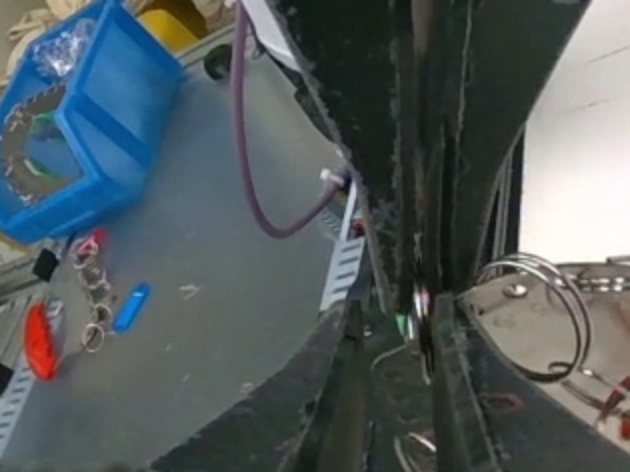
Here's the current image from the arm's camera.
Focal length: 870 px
how about the surface at <21, 9>, is it farther than 700 cm from the camera
Write 1 for yes and 0 for no.
=> 0
Tell me by how much the surface at <143, 175> is farther from the camera than the surface at <503, 231>. Answer in a sentence.
=> Depth difference is 35.8 cm.
Give me the range from the camera to the surface at <555, 201>. Tell me briefly.
=> Roughly 50.3 cm from the viewpoint.
What's the z-distance of the surface at <47, 375> from the camera? Tell me briefly.
=> Roughly 77.7 cm from the viewpoint.
